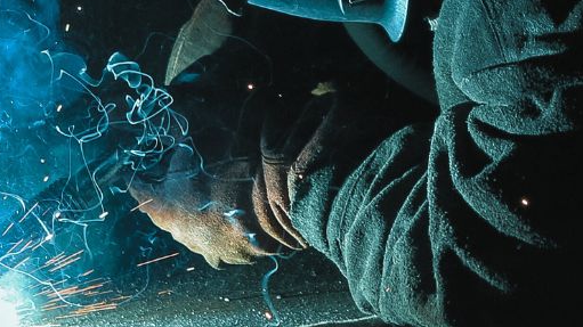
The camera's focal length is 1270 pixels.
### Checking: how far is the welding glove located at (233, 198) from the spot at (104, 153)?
About 10.6 cm.

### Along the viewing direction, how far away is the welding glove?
About 80.9 cm.

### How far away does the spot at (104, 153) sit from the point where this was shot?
About 87.1 cm.

